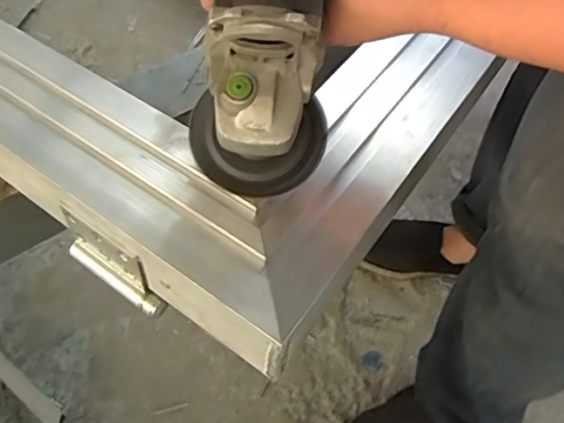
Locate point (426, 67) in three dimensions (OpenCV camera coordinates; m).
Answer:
(0.122, -0.123, 0.468)

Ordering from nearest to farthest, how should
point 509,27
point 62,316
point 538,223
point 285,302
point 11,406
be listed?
1. point 509,27
2. point 285,302
3. point 538,223
4. point 11,406
5. point 62,316

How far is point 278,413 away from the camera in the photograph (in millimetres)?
776

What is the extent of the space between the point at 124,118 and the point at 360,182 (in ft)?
0.64

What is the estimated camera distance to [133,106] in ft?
1.40

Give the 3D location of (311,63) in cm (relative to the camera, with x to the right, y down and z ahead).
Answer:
(1.7, -8.9, 32.7)

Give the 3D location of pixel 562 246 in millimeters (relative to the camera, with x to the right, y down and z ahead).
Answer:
(184, 23, 375)

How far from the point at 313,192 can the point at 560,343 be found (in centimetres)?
23.7

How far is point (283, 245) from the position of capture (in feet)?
1.17

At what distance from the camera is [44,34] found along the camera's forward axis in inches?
49.35

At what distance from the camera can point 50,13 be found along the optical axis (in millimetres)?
1296

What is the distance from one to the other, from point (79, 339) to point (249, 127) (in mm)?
636

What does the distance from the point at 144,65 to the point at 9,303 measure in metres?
0.61

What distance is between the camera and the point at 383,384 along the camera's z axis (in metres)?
0.82

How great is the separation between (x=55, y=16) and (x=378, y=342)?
3.558 feet

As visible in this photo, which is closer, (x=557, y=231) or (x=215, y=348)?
(x=557, y=231)

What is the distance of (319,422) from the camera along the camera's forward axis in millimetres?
783

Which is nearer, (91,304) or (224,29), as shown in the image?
(224,29)

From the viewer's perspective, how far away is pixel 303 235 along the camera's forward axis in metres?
0.36

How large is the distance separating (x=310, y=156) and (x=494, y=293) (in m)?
0.20

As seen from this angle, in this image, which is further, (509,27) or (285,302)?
(285,302)

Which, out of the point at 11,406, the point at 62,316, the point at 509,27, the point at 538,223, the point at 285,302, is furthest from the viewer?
the point at 62,316

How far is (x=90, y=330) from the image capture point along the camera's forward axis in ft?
2.74
